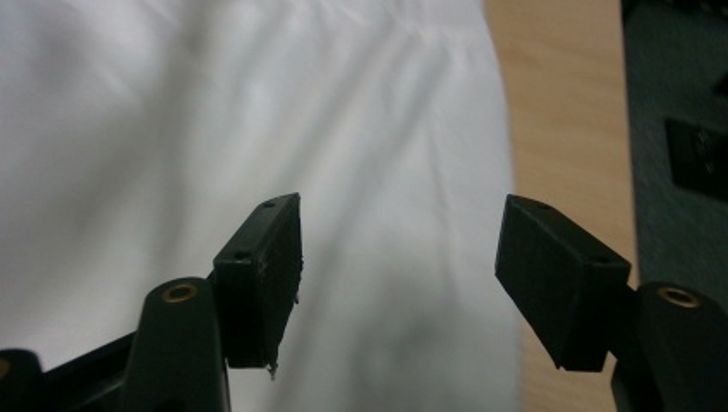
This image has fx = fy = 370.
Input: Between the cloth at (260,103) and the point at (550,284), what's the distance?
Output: ~8.1 inches
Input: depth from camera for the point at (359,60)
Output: ~10.7 inches
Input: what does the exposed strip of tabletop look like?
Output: light wood grain
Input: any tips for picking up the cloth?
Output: Pinch a fold or edge of it gently and lift slowly so it doesn't slip or snag.
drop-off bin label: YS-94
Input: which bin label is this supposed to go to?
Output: It should go to the bin labelled YS-94.
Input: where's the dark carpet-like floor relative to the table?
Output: past the table's right edge
